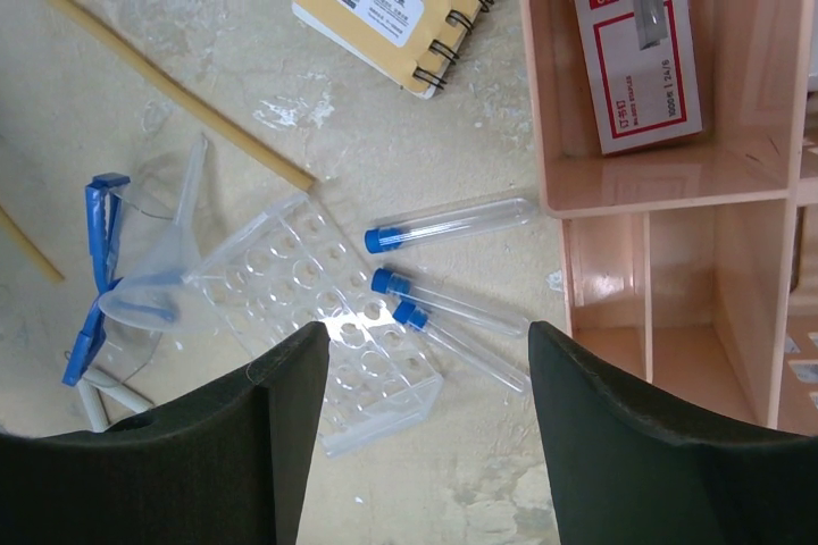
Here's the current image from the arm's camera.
the yellow notebook forward distance from tips along the approach axis: 12.6 cm
the yellow notebook sideways correction: left: 1.0 cm
